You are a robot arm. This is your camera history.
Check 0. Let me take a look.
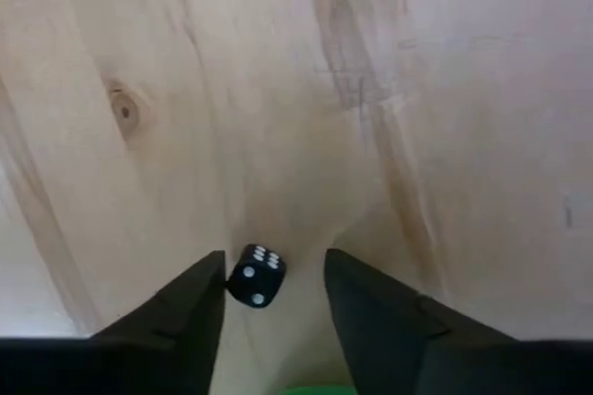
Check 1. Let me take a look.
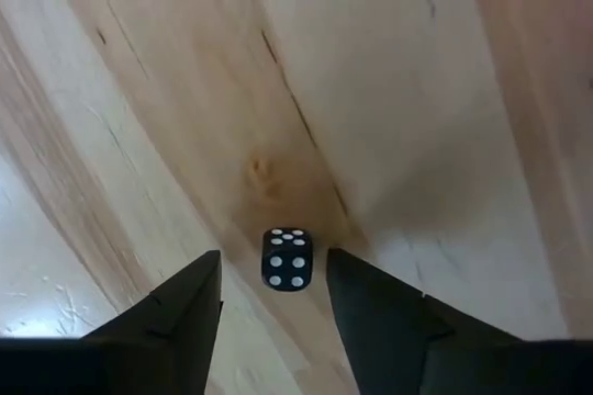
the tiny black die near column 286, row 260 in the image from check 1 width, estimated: 0.013 m
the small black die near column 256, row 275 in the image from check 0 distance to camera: 0.095 m
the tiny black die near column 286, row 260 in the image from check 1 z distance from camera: 0.093 m
